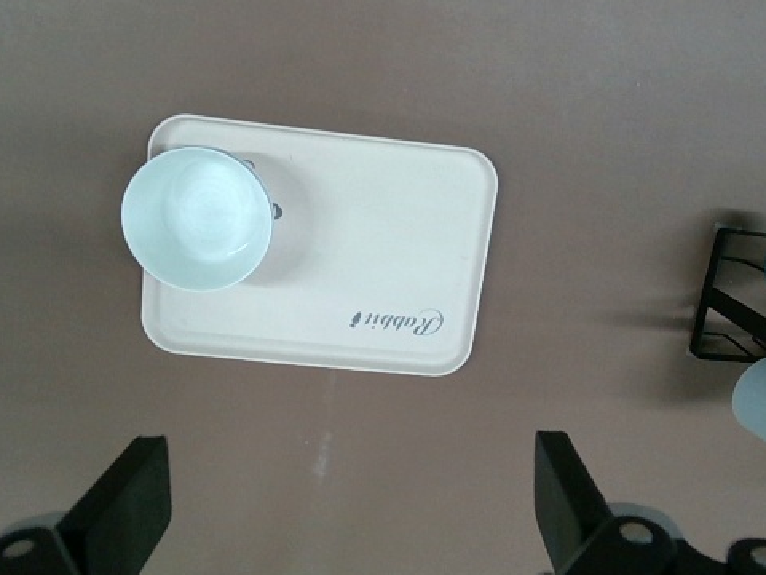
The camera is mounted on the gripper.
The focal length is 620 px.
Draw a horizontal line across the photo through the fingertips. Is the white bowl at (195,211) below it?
no
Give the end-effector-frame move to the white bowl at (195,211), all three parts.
left 16.2 centimeters, up 2.9 centimeters and forward 37.3 centimeters
